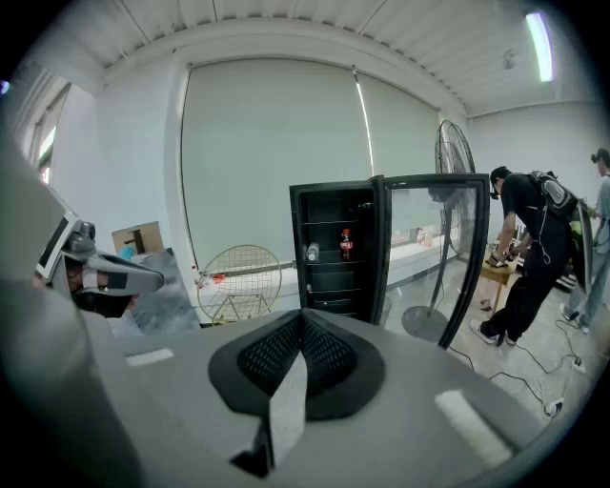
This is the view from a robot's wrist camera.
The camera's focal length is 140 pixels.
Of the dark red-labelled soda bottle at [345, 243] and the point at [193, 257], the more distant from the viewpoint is the point at [193, 257].
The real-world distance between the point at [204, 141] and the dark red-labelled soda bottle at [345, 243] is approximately 1338mm.
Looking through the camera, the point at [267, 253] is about 1250mm away.
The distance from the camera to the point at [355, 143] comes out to 1165mm.
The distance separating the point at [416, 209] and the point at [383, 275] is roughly 307mm.
